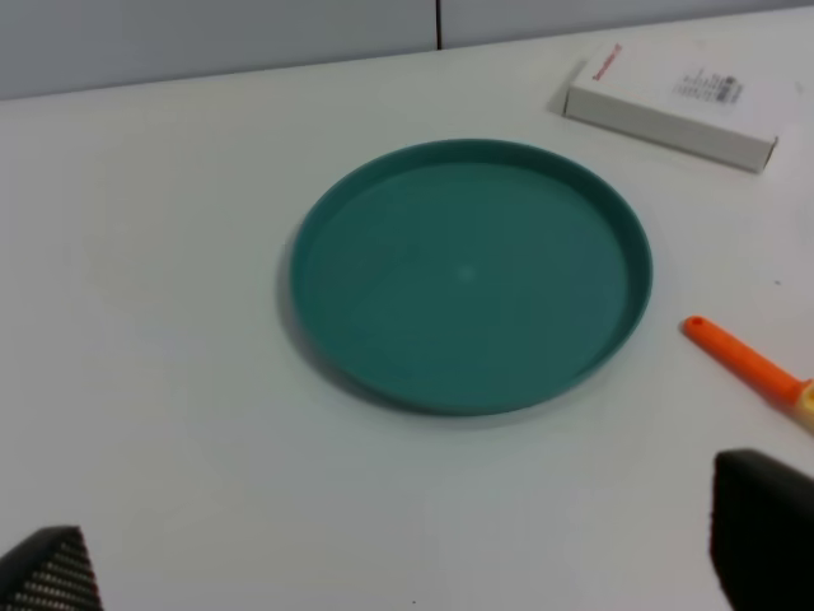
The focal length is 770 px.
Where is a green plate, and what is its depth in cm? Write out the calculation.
Position in the image: (471, 274)
Endpoints: (291, 277), (650, 277)
Apparent size = 650 - 291 = 359 px
True size ~ 22.5 cm
Distance = focal length * true size / apparent size = 770 * 22.5 / 359 = 48.3 cm
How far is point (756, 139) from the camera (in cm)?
53.7
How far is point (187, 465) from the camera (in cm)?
42.7
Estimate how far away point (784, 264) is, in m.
0.497
